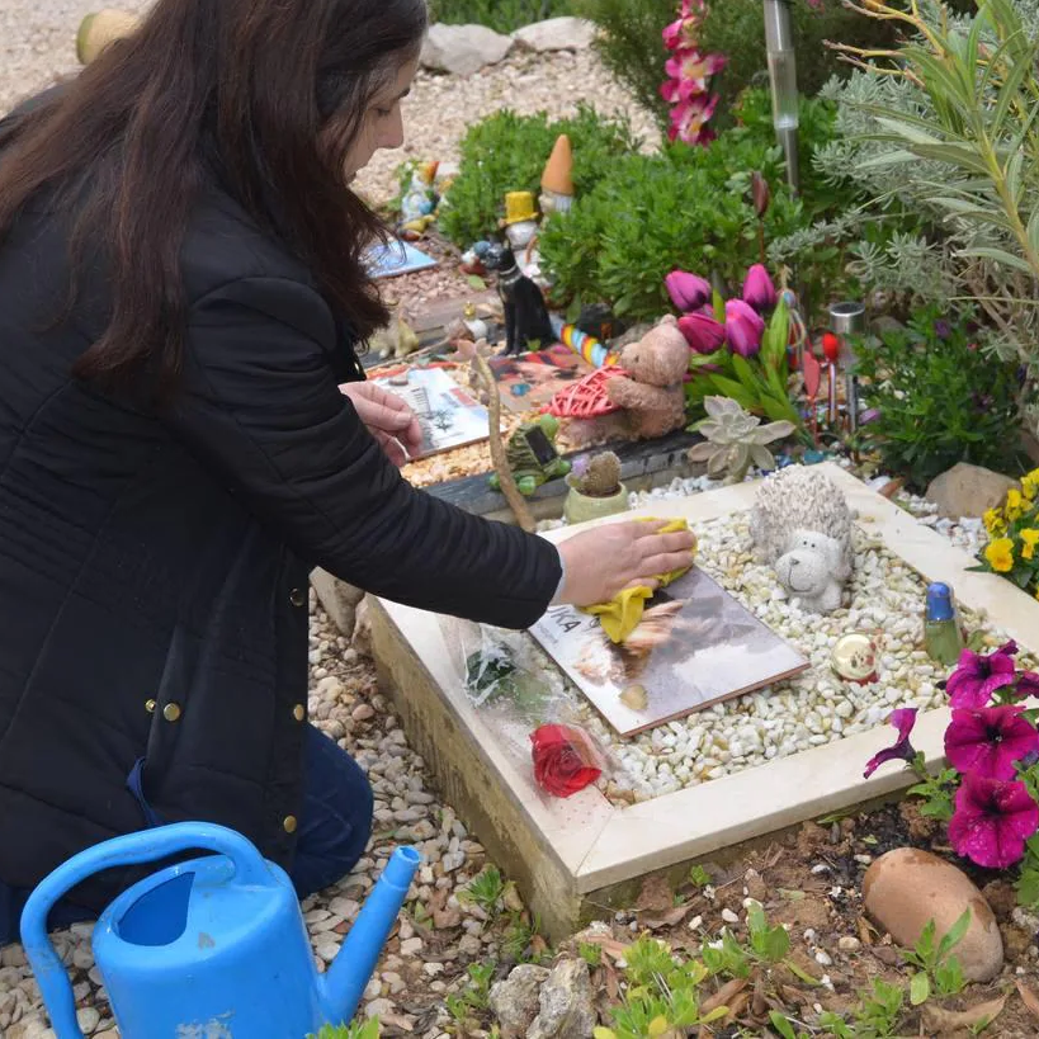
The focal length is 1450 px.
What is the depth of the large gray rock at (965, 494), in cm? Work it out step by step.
Opposite edges: (927, 487), (1015, 487)
True span ≈ 18.9 cm
Apparent span = 1015 − 927 = 88 px
Distance = focal length × true span ÷ apparent span = 1450 × 18.9 ÷ 88 = 311.4 cm
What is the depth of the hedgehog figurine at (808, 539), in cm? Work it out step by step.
Opposite edges: (801, 465), (802, 610)
True span ≈ 27.1 cm
Apparent span = √((802 − 801)² + (610 − 465)²) = 145 px
Distance = focal length × true span ÷ apparent span = 1450 × 27.1 ÷ 145 = 271.0 cm
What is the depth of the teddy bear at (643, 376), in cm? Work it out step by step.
Opposite edges: (667, 314), (655, 438)
True span ≈ 29.9 cm
Apparent span = √((667 − 655)² + (438 − 314)²) = 125 px
Distance = focal length × true span ÷ apparent span = 1450 × 29.9 ÷ 125 = 346.8 cm
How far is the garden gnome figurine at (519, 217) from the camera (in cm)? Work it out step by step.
Opposite edges: (521, 190), (521, 253)
True span ≈ 20.5 cm
Apparent span = 253 − 190 = 63 px
Distance = focal length × true span ÷ apparent span = 1450 × 20.5 ÷ 63 = 471.8 cm
